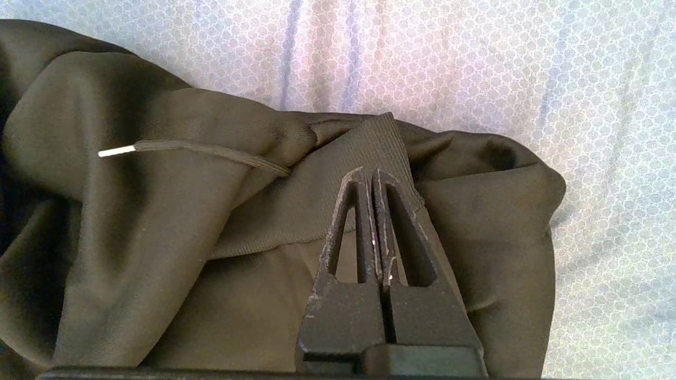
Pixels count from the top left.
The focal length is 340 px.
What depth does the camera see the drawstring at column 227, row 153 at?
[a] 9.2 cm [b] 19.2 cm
b
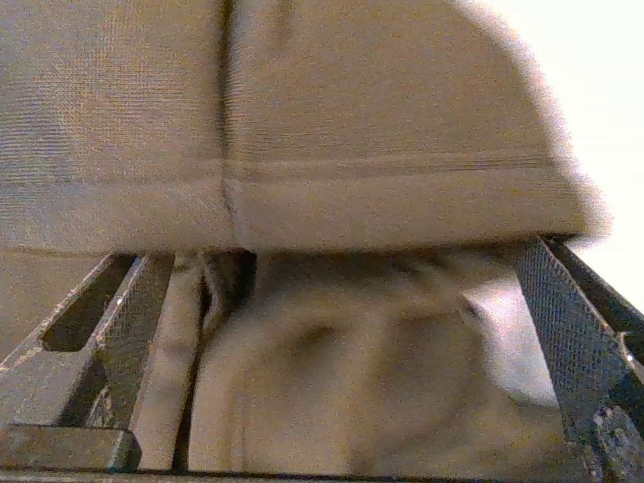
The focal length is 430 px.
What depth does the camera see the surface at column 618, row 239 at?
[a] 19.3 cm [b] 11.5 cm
a
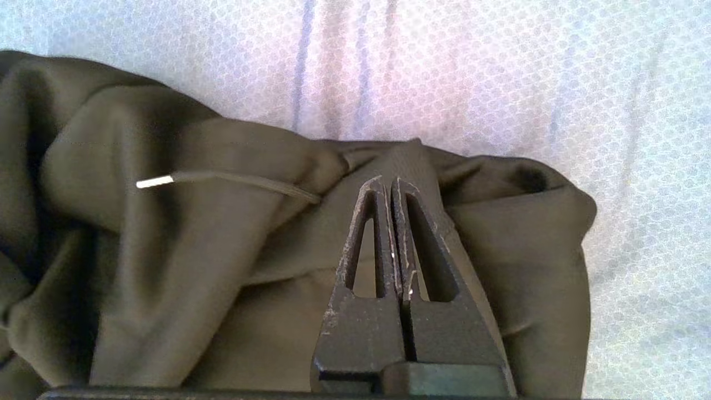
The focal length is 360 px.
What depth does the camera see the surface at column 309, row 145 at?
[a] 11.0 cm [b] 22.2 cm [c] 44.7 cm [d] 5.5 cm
b
